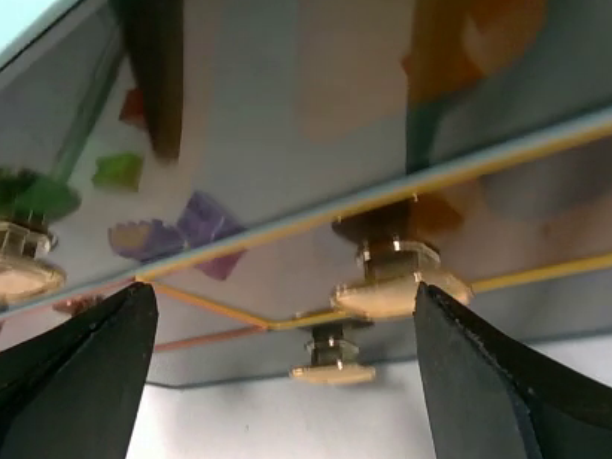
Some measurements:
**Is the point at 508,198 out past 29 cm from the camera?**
No.

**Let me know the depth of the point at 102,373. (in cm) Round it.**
11 cm.

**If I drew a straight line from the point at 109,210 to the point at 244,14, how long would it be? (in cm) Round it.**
8 cm.

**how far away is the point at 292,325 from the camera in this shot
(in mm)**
240 mm.

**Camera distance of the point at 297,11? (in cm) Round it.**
8 cm.

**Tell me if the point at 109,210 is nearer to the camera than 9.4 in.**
Yes.

